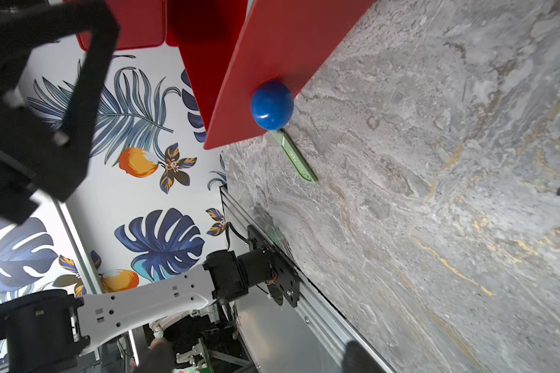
As far as I can tell, the round blue knob located at (273, 98) is 17.9 centimeters from the camera.
The real width of the round blue knob located at (273, 98) is roughly 2.9 centimeters.
